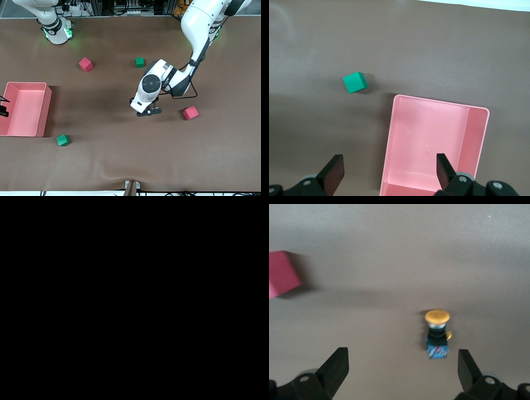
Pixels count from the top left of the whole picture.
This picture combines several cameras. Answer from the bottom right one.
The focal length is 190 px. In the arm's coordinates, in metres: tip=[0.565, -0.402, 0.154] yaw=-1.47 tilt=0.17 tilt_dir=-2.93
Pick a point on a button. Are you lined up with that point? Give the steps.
Button: at (436, 335)
Spot straight below the gripper: (407, 301)
Offset right in the image ≈ 0.047 m
Offset up in the image ≈ -0.052 m
Image right, in the arm's axes = (cos(yaw), sin(yaw)) = (cos(-1.47), sin(-1.47)) = (0.101, -0.995)
Image up, in the arm's axes = (-sin(yaw), cos(yaw)) = (0.995, 0.101)
Move = offset right × image right + offset up × image up = 0.047 × (0.101, -0.995) + (-0.052) × (0.995, 0.101) = (-0.047, -0.052) m
New position = tip + move = (0.565, -0.402) + (-0.047, -0.052) = (0.518, -0.454) m
Distance to move = √((-0.047)² + (-0.052)²) = 0.070 m
Lined up (within 0.02 m)? 0.070 ≥ 0.02, so no
